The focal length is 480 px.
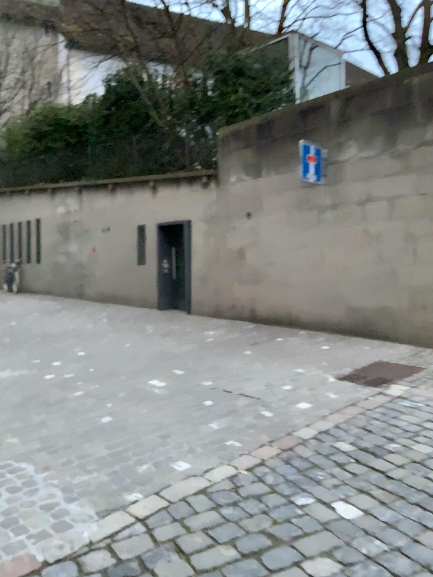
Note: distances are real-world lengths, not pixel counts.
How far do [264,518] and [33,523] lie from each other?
1.11 meters

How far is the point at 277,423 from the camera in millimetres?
3520

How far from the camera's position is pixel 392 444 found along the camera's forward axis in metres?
3.13

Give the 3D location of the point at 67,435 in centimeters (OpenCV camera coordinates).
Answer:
(-105, 108, 340)

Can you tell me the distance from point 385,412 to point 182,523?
2.03m

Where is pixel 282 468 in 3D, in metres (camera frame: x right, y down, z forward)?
(0.39, 1.11, 2.84)

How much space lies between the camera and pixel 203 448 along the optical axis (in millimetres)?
3111

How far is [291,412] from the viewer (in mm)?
3740

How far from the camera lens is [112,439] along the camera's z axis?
10.8 feet

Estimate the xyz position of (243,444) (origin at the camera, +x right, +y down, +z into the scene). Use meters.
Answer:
(0.19, 1.07, 3.18)

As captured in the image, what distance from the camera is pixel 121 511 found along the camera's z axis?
240 cm

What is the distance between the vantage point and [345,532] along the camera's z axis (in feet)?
7.21

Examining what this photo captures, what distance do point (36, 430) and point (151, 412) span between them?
0.85 m

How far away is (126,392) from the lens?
14.3 feet

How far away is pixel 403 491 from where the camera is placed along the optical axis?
2531 millimetres
